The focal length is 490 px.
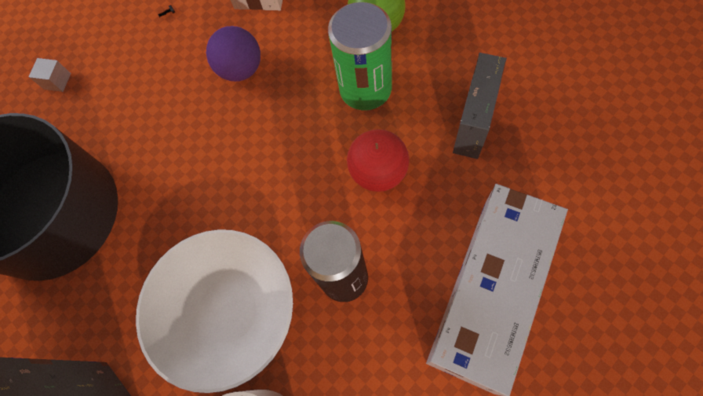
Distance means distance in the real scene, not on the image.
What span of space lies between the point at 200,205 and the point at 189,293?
106 mm

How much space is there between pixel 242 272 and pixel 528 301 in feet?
0.987

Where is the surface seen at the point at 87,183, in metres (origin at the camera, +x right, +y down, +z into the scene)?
(-0.288, -0.016, 0.535)

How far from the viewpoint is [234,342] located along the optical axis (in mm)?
525

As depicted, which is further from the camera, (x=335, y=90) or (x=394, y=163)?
(x=335, y=90)

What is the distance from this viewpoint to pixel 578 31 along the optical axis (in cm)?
62.6

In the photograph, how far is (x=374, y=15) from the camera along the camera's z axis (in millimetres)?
511

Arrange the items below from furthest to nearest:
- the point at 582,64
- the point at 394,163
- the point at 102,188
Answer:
the point at 582,64 > the point at 102,188 > the point at 394,163

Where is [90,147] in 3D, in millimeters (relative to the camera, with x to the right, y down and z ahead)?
(-333, -65, 627)

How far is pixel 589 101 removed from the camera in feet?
1.940

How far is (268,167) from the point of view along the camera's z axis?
59.7 cm

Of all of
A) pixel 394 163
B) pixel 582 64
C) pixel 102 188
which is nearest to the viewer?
pixel 394 163

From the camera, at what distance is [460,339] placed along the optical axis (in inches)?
17.61

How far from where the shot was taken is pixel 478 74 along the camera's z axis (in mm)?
532

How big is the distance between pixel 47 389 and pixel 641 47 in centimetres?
73.2

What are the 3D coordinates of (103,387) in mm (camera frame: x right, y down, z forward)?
(-244, 187, 485)

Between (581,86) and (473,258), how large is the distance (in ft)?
0.933

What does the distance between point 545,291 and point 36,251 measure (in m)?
0.529

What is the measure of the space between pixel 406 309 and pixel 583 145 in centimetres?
28.2

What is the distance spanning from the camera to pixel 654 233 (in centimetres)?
53.2

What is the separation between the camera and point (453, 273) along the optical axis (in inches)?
21.06

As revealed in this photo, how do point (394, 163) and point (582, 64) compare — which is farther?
point (582, 64)
